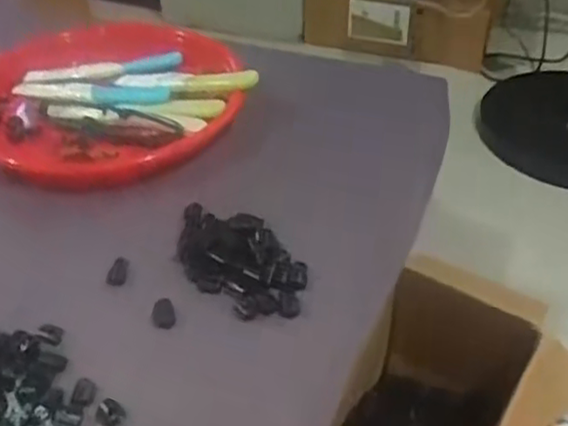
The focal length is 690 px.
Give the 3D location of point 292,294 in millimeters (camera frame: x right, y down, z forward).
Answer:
(6, 55, 466)

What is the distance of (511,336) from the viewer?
2.975 feet

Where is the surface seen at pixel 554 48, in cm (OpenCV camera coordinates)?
(85.8, -52.2, 220.7)

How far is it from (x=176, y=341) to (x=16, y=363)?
105mm

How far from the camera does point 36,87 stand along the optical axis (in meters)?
0.677

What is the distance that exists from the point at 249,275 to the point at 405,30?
64.84 inches

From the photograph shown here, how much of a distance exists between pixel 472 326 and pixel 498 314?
0.041 meters

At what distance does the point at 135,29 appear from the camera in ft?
2.455

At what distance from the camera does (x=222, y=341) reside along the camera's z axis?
46.9 centimetres

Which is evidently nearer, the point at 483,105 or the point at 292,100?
the point at 292,100

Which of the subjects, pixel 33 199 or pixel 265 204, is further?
pixel 265 204

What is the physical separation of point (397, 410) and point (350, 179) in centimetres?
31.9

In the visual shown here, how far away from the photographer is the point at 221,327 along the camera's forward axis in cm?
46.7

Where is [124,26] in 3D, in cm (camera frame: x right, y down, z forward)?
(-17.5, -20.4, 75.1)

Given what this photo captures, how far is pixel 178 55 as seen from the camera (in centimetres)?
74.0

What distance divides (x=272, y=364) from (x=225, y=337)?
3.6 centimetres

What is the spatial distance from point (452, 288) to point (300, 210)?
9.76 inches

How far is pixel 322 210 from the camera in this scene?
39.32 inches

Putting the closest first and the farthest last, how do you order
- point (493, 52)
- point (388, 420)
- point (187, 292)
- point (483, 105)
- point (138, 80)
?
point (187, 292)
point (138, 80)
point (388, 420)
point (483, 105)
point (493, 52)

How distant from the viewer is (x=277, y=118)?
0.861 metres

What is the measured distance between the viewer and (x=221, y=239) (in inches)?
19.39

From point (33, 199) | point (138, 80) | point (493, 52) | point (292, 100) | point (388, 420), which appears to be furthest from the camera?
point (493, 52)

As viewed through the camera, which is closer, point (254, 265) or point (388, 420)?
point (254, 265)
